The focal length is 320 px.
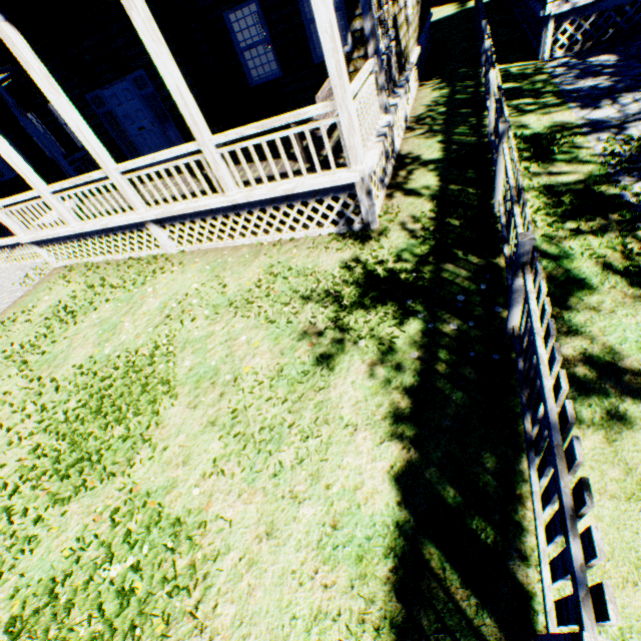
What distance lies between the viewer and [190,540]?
9.93 ft

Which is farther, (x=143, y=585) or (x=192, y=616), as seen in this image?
(x=143, y=585)

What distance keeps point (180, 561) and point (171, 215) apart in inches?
249

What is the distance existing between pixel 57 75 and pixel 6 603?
12.5 m

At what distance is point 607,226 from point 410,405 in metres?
3.57

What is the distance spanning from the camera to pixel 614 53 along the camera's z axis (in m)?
7.77

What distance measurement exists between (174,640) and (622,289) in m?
5.40

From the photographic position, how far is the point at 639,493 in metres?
2.34

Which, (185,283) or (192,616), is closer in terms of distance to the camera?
(192,616)

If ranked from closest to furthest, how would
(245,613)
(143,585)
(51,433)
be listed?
(245,613) → (143,585) → (51,433)

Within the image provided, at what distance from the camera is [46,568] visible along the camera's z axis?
3359mm

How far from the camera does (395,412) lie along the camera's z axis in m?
3.34

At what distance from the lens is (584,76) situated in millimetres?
7410

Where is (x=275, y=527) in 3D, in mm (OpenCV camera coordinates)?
(-409, 1897, 2939)

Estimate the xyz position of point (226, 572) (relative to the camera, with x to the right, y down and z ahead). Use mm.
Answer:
(-823, 2214, 2816)

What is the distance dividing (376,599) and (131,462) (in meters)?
3.18

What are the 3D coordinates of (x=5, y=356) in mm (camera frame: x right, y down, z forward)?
(-6718, 758, 6836)

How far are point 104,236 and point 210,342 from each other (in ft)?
18.0

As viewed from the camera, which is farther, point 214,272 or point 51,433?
point 214,272

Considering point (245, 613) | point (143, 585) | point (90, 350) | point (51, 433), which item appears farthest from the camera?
point (90, 350)

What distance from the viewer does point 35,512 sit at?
3.89m

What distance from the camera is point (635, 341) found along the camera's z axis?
3.07m

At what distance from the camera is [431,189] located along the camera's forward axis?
20.1 feet
